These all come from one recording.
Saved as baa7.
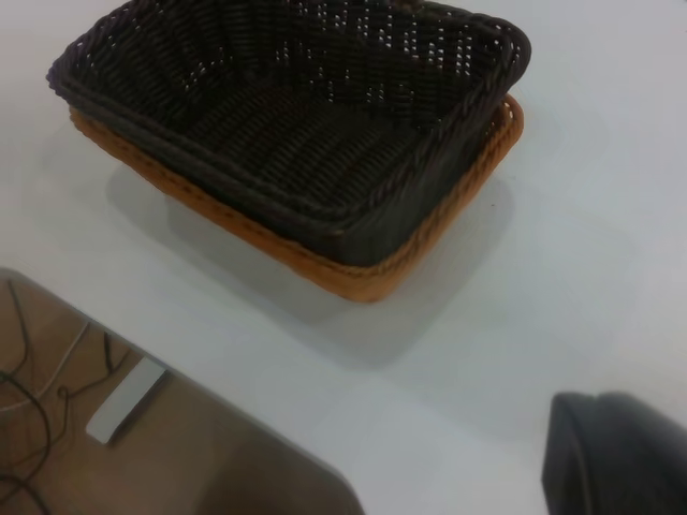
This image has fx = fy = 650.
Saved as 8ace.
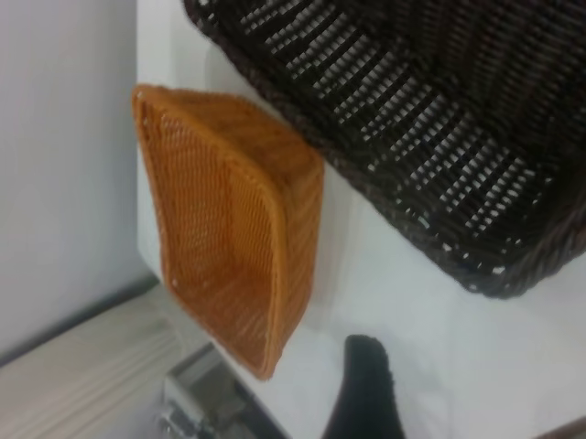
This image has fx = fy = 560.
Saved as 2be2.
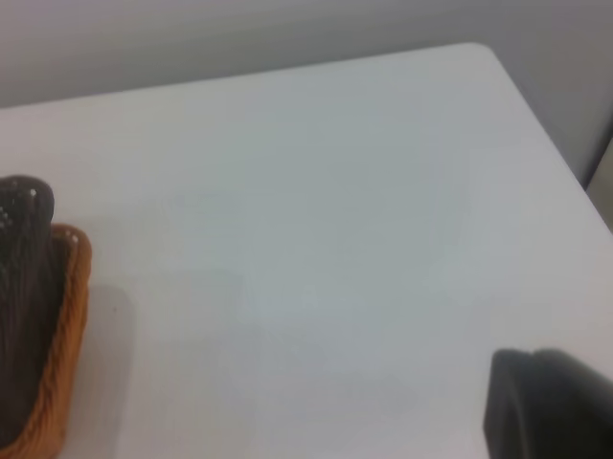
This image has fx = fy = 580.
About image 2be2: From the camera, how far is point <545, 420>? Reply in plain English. Close to 10 centimeters.
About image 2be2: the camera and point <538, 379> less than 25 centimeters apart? yes
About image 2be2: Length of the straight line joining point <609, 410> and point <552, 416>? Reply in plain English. The distance is about 1 centimeter.
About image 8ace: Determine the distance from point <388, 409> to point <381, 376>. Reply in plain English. They're about 1 centimeter apart.
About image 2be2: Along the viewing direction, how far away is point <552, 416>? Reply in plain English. About 10 centimeters from the camera.
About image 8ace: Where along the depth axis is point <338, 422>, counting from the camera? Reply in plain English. Close to 9 centimeters.
